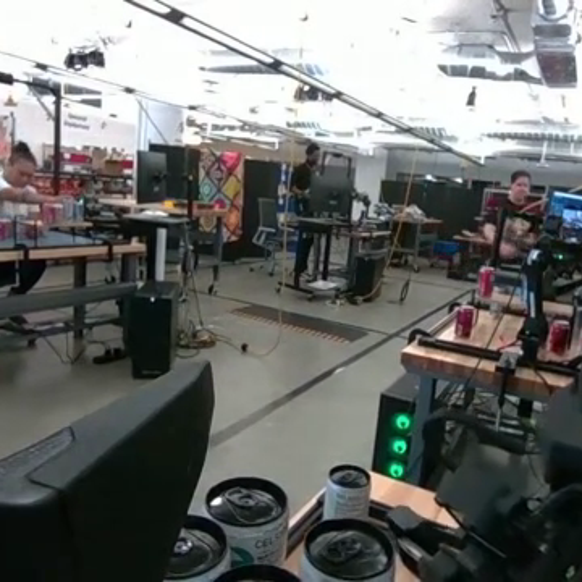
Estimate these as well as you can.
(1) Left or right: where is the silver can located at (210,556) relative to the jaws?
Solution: left
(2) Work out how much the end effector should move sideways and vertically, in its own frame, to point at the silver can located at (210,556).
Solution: 0.086 m to the left and 0.180 m down
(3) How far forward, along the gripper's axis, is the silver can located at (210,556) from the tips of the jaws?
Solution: roughly 0.126 m
